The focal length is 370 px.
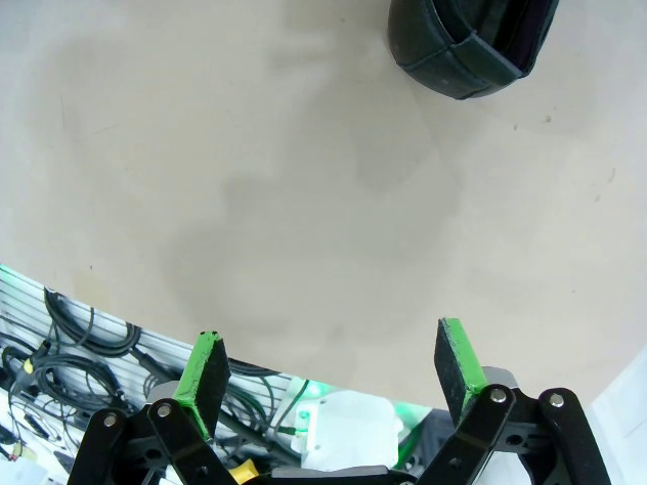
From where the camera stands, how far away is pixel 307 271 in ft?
0.916

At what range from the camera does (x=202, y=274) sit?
0.286 m

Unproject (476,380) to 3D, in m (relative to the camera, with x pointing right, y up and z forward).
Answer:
(0.044, -0.039, 0.096)

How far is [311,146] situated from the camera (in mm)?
232

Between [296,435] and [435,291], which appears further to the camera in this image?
[296,435]

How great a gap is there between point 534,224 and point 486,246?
0.138ft

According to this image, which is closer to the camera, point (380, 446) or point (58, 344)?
point (380, 446)

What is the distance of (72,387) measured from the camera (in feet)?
2.006

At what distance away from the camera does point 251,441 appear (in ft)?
1.986

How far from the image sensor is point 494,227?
0.832 feet

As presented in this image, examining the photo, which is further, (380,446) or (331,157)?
(380,446)

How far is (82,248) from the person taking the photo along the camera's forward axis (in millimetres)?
280

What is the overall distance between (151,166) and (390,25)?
7.19 inches

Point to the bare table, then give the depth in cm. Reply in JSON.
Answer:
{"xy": [254, 180], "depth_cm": 24.5}

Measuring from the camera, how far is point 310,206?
0.830 feet

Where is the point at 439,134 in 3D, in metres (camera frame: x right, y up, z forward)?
(0.074, 0.069, 0.223)

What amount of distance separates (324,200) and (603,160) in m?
0.214

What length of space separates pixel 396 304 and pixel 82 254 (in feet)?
0.903
